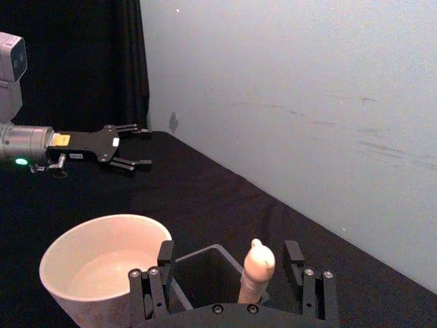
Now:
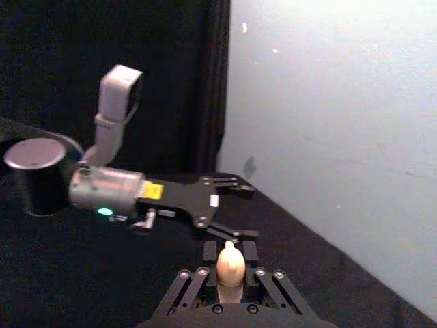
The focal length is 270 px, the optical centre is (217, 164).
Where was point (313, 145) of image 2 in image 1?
[214, 95]
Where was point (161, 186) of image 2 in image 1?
[69, 136]
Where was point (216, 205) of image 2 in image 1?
[117, 145]
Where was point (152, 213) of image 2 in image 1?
[63, 157]
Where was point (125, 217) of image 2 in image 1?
[44, 166]
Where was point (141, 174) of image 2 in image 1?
[48, 128]
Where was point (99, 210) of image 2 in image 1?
[16, 161]
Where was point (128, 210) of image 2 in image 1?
[41, 157]
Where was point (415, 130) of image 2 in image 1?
[274, 72]
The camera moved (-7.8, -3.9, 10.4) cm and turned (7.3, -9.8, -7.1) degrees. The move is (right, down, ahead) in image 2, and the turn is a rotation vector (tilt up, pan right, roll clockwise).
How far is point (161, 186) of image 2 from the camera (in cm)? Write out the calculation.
In image 1: (69, 136)
Lens distortion: small
Corrected for the turn = (69, 136) rotated by (-7.3, 9.8, 7.1) degrees = (127, 157)
Disparity in x = 127 - 161 = -34 px
Pixels from centre = 127 - 217 = -90 px
Depth = (focal length * move right - pixels from centre * move ahead) / disparity = (270 * (-7.8) - (-90) * 10.4) / (-34) = (-2106 - (-936)) / (-34) = -1170 / (-34) = 34.4 cm
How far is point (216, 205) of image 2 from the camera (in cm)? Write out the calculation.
In image 1: (117, 145)
Lens distortion: small
Corrected for the turn = (117, 145) rotated by (-7.3, 9.8, 7.1) degrees = (168, 171)
Disparity in x = 168 - 216 = -48 px
Pixels from centre = 168 - 217 = -49 px
Depth = (focal length * move right - pixels from centre * move ahead) / disparity = (270 * (-7.8) - (-49) * 10.4) / (-48) = (-2106 - (-509.6)) / (-48) = -1596.4 / (-48) = 33.3 cm
